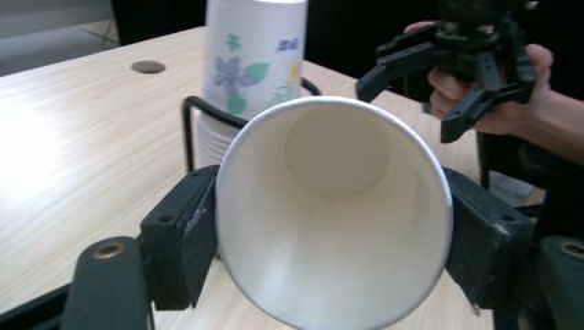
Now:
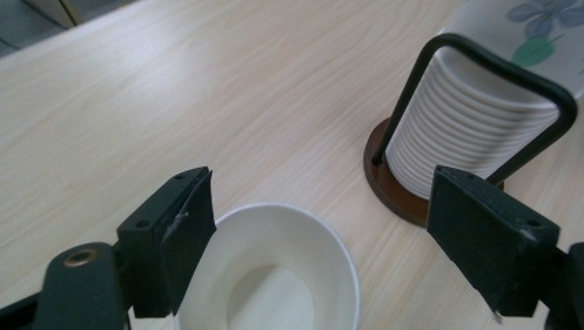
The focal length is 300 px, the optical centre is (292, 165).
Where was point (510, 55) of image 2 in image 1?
[226, 108]
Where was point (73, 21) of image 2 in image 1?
out of view
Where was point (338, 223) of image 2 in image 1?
hidden
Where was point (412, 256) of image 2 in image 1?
[226, 293]
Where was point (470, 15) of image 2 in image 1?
[202, 84]
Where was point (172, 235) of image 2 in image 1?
on the gripper
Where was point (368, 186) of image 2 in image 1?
hidden
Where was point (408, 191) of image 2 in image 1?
hidden
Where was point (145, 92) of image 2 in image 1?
out of view
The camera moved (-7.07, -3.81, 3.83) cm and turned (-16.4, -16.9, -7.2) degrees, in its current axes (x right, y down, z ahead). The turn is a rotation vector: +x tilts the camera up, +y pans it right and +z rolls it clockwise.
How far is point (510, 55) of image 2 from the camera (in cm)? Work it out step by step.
Match in image 1: (226, 108)
Lens distortion: small
Corrected for the turn = (226, 108) rotated by (16.4, 16.9, 7.2) degrees = (328, 10)
Disparity in x = 328 - 510 = -182 px
Pixels from centre = 328 - 292 = 36 px
Depth = (focal length · move right - pixels from centre · move ahead) / disparity = (300 · (-7.07) - 36 · 3.83) / (-182) = (-2121 - 137.88) / (-182) = -2258.88 / (-182) = 12.4 cm
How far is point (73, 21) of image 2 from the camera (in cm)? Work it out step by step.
Match in image 1: out of view, so can't triangulate
Estimated depth ≈ 124.0 cm
